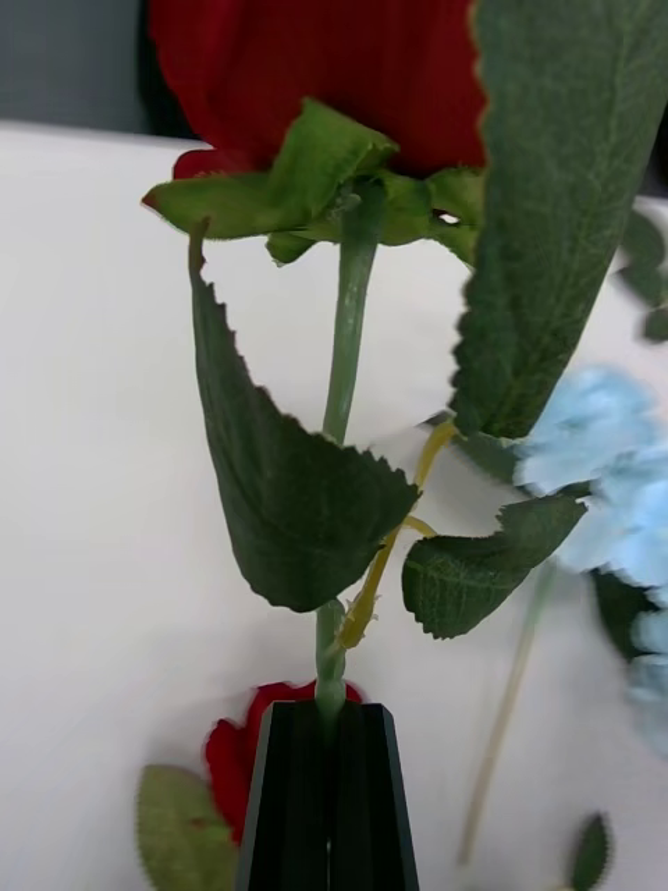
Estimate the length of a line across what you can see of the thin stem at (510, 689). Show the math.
True span: about 18.0 cm
Edge pixels: (460, 864), (548, 562)
Span in pixels = sqrt((548 - 460)^2 + (864 - 562)^2) = 315 px
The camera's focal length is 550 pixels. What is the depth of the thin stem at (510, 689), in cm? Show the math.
Distance from the camera = focal length * true span / span in pixels = 550 * 18.0 / 315 = 31.4 cm
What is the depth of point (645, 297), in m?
0.432
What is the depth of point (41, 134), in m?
0.269
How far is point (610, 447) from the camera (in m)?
0.269
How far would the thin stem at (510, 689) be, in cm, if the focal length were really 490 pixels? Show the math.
Distance from the camera = focal length * true span / span in pixels = 490 * 18.0 / 315 = 28.0 cm
